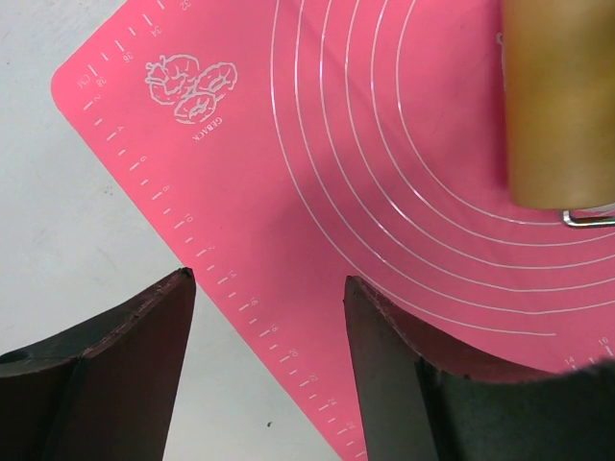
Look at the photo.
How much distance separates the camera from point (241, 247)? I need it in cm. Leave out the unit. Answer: 22.4
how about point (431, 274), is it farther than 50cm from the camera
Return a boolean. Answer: false
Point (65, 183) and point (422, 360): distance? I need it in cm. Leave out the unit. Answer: 21.8
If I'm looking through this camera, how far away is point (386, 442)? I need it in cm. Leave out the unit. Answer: 9.0
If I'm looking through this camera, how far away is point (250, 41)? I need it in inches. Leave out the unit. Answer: 7.8
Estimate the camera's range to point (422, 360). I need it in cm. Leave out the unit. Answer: 7.5
